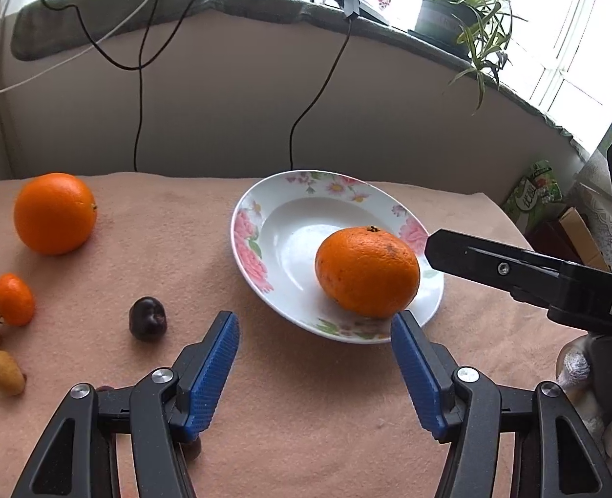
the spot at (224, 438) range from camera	14cm
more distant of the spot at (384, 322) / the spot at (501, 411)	the spot at (384, 322)
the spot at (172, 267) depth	21cm
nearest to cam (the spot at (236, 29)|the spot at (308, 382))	the spot at (308, 382)
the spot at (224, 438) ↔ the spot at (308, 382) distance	6cm
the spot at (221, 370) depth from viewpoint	9cm
